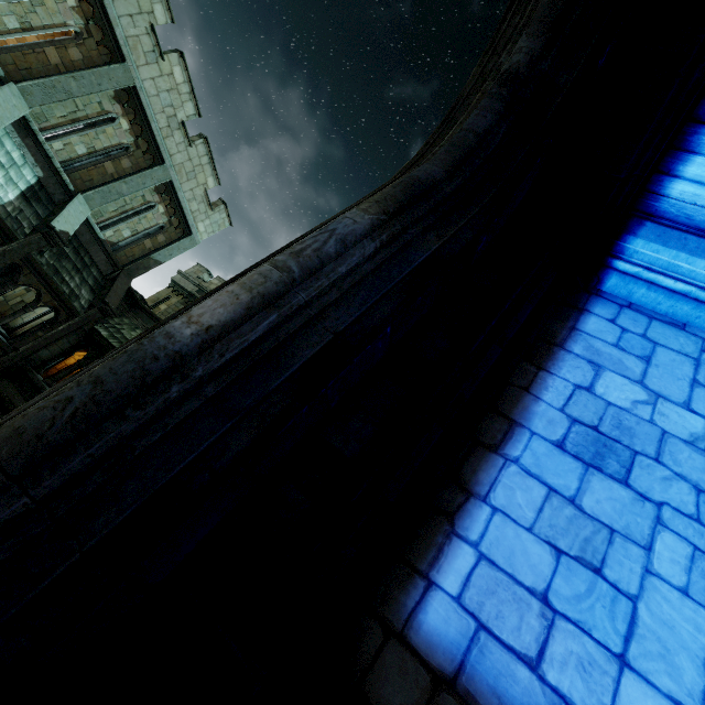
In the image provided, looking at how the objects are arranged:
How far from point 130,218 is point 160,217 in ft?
4.02

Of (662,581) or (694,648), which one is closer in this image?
(694,648)

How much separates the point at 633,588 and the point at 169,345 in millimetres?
2852

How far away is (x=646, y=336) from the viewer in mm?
3414

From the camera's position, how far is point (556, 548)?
2236 millimetres

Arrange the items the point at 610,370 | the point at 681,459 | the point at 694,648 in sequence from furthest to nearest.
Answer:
the point at 610,370 > the point at 681,459 > the point at 694,648

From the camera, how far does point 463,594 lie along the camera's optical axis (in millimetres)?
2080

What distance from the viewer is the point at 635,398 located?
9.66ft

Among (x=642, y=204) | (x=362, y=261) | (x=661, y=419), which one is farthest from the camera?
(x=642, y=204)

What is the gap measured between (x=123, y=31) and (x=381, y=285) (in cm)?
1584

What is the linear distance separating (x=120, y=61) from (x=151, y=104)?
135 centimetres

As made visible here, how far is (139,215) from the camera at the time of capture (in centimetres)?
1455

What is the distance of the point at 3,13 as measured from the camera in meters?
9.43

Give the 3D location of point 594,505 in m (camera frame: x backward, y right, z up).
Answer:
(-2.41, 1.66, -1.04)

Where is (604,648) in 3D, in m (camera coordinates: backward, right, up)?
(-1.93, 1.38, -1.62)

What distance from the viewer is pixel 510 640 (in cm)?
195

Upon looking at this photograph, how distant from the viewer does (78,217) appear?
12.4 metres

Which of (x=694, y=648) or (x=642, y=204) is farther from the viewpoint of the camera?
(x=642, y=204)

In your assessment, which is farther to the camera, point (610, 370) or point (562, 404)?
point (610, 370)

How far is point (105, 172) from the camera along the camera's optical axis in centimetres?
1294

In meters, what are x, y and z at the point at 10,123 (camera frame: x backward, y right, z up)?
(-10.47, -10.16, 6.79)

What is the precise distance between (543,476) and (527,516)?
33 centimetres

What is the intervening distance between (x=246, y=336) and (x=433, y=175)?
4.31 ft
